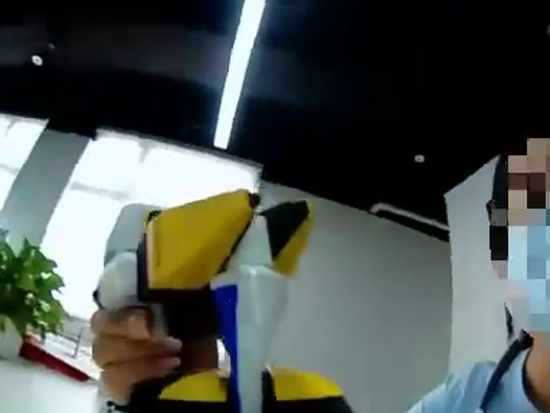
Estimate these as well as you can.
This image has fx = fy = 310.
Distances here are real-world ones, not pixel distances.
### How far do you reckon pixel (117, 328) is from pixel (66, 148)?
3.07m

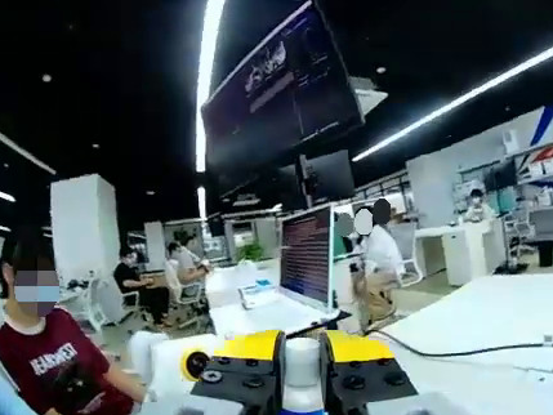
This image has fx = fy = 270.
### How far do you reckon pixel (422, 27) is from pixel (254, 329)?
3.05m

